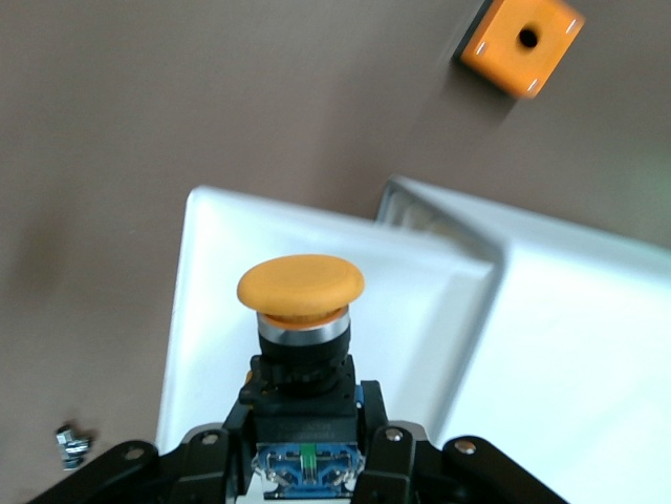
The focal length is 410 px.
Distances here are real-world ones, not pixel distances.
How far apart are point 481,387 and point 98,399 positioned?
1.710ft

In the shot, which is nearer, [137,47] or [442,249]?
[442,249]

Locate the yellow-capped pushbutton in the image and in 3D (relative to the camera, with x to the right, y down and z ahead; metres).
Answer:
[301, 315], at (-0.010, 0.018, 0.116)

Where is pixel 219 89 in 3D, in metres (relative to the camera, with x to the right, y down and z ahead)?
(-0.124, -0.172, 0.425)

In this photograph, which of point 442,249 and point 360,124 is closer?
point 442,249

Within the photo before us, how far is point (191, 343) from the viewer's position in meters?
0.27

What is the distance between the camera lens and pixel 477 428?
0.884ft

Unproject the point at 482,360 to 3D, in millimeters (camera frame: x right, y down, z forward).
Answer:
(89, 66, 249)

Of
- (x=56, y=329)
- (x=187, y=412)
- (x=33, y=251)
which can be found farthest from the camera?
(x=56, y=329)

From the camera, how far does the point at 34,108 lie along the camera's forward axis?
0.42 metres

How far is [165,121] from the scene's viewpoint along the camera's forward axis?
431 mm

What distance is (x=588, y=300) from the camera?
0.24 metres

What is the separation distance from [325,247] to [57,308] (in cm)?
43.4

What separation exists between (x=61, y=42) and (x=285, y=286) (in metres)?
0.44

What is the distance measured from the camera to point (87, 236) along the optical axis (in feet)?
1.53

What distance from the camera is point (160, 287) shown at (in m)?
0.50

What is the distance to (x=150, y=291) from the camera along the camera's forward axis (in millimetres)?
498

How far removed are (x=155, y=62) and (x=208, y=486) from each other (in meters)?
0.43
